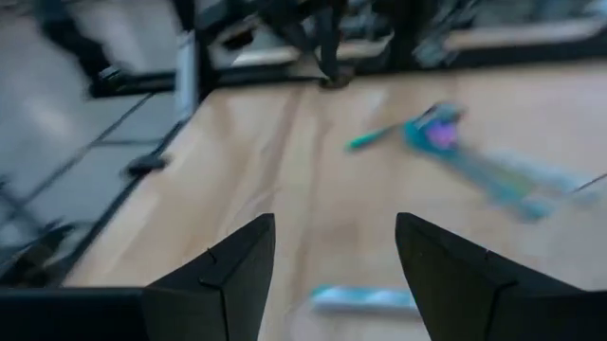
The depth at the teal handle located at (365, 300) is 0.227m.
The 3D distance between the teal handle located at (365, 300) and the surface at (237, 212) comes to 0.166m.
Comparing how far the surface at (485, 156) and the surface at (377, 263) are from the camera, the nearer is the surface at (377, 263).
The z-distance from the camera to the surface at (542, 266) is 0.240m.
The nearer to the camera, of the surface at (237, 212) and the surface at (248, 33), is the surface at (248, 33).
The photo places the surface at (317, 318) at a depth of 0.234m.
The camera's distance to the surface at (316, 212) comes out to 0.316m.
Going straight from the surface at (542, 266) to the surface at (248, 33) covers 0.315m.
